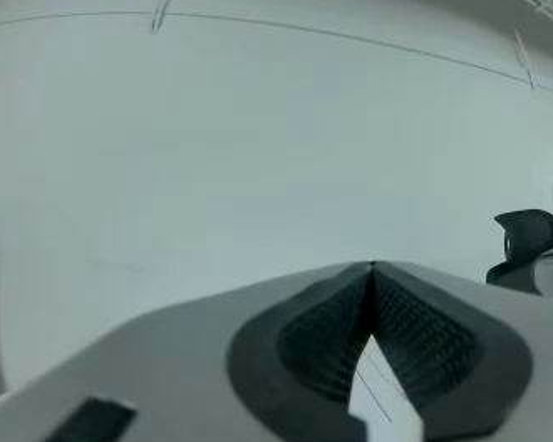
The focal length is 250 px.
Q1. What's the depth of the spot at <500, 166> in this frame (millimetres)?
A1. I'd say 1040 mm.

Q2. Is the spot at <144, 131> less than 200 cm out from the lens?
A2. yes

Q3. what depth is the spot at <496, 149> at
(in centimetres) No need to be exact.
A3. I'd estimate 104 cm.

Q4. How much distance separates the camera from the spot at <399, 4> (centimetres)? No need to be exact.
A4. 106 cm from the camera.

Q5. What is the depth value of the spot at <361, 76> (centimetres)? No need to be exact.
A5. It's about 102 cm away.

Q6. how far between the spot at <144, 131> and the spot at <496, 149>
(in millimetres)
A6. About 1775 mm.

